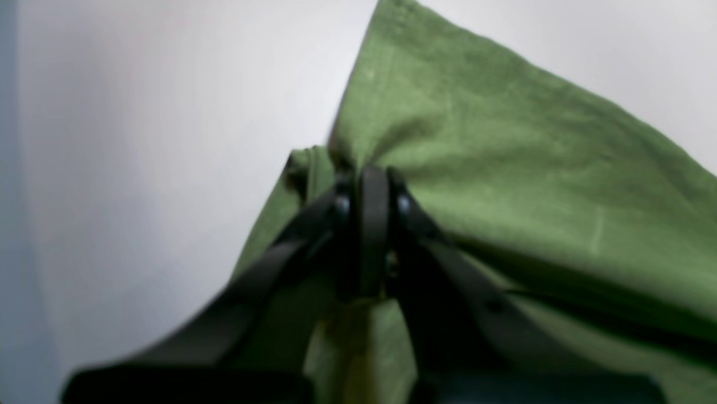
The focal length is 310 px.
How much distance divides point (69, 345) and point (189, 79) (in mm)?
116

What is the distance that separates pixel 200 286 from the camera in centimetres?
12.4

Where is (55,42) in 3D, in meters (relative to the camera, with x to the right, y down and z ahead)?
(-0.131, -0.069, 0.133)

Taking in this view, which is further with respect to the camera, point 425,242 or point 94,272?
point 94,272

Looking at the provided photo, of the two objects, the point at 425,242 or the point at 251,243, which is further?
the point at 251,243

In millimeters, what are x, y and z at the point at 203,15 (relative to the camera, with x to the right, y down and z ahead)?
(-71, -85, 142)

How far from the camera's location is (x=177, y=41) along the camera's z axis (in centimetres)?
13.9

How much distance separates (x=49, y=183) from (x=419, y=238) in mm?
148

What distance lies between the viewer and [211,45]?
0.140 meters

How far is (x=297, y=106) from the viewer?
140 millimetres

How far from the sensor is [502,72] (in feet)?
0.492

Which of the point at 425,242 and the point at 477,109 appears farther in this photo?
the point at 477,109

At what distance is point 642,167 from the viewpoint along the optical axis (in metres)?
0.155

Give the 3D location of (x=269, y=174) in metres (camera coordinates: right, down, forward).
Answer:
(-0.038, -0.012, 0.134)

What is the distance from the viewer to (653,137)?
154mm

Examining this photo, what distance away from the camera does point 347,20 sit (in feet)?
0.489

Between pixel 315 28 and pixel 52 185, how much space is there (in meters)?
0.130

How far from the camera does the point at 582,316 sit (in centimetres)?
14.9

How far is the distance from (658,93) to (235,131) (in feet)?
0.709

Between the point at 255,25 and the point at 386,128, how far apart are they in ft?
0.255

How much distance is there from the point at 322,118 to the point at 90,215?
0.102 m
